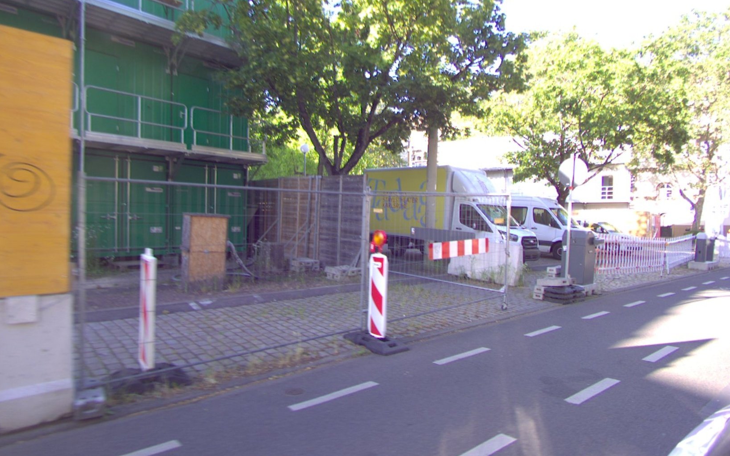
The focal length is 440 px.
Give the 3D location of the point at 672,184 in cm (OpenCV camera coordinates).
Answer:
(3516, -480, 5344)

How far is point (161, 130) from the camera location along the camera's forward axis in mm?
11532

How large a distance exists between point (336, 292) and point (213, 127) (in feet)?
21.7

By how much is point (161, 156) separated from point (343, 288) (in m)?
6.21

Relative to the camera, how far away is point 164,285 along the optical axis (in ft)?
28.7

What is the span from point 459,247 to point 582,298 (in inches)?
151

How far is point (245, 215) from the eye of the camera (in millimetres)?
13518

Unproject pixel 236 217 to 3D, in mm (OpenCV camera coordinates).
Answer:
(-3956, -307, 13386)

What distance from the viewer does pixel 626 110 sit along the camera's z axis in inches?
678

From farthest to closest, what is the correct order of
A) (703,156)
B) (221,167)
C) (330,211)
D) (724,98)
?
(703,156)
(724,98)
(221,167)
(330,211)

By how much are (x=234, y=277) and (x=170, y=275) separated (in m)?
1.46

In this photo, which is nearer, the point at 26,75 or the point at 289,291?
the point at 26,75

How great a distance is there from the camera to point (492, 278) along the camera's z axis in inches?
453

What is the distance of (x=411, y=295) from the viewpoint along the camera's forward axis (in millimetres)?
9239

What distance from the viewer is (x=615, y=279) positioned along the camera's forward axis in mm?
12926

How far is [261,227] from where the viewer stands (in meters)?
14.7

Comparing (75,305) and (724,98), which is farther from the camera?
(724,98)

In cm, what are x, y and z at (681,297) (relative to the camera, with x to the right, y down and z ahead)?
(680, 143, 1006)

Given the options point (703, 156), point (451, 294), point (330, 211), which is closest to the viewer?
point (451, 294)

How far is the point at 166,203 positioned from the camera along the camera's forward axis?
1171 centimetres

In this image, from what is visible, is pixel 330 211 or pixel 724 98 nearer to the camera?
pixel 330 211

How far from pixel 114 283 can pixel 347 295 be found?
4.73 meters

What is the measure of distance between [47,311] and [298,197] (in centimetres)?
744
